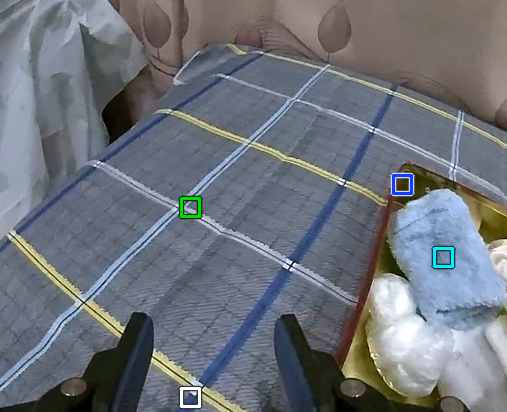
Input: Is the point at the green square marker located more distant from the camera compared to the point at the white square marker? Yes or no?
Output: yes
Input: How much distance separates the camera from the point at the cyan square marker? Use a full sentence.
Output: The camera is separated from the point at the cyan square marker by 204 mm.
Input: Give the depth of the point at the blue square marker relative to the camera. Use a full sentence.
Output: Looking through the camera, the point at the blue square marker is about 264 mm away.
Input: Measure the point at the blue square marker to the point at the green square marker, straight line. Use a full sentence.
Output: Between the point at the blue square marker and the point at the green square marker, the distance is 177 mm.
